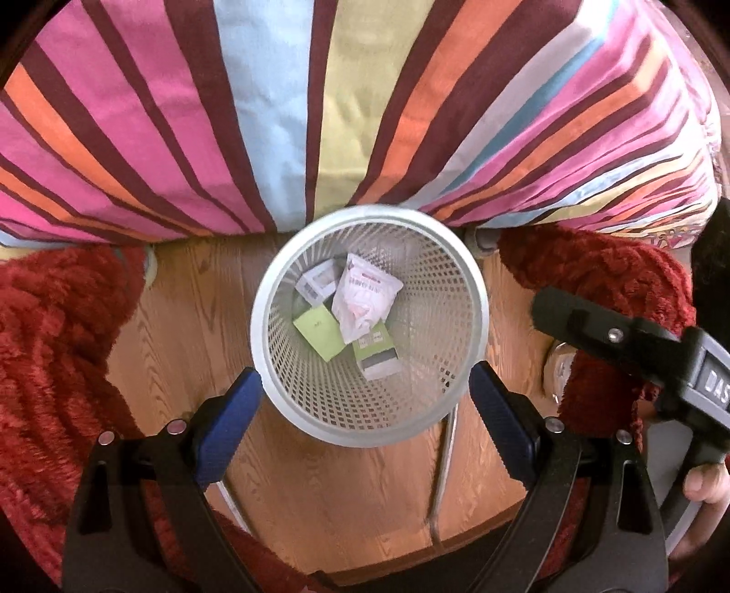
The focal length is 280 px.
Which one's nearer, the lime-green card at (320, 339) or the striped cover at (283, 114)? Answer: the striped cover
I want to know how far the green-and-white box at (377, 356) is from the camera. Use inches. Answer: 14.8 in
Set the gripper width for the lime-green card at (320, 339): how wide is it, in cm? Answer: 5.4 cm
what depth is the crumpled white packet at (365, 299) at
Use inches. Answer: 14.7 in
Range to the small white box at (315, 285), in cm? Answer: 38.8 cm
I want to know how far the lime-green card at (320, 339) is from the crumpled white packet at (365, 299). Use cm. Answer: 9.7 cm
